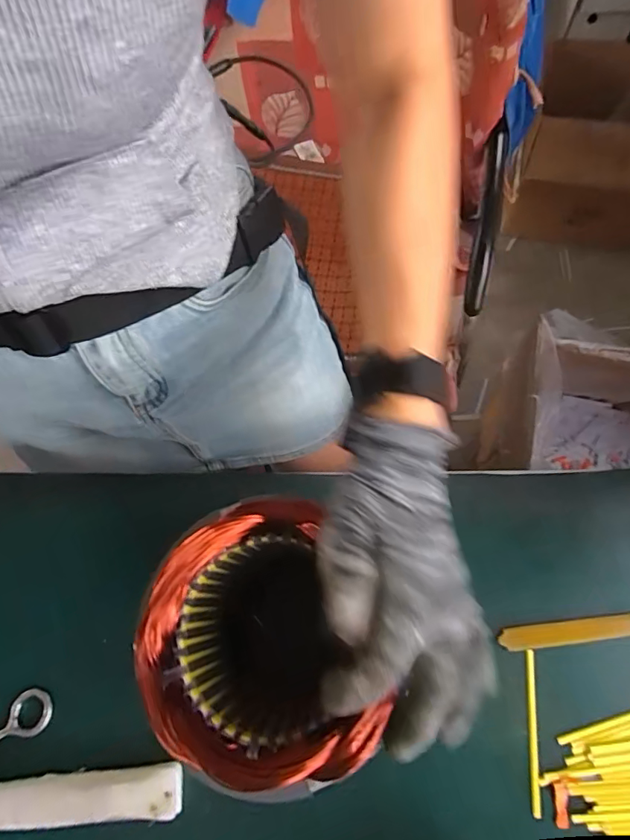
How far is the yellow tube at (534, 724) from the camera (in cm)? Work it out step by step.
Edge pixels: (529, 650), (536, 819)
True size ≈ 13.1 cm
Apparent size = √((536 − 529)² + (819 − 650)²) = 169 px
Focal length ≈ 470 px
Distance = focal length × true size / apparent size = 470 × 13.1 / 169 = 36.4 cm
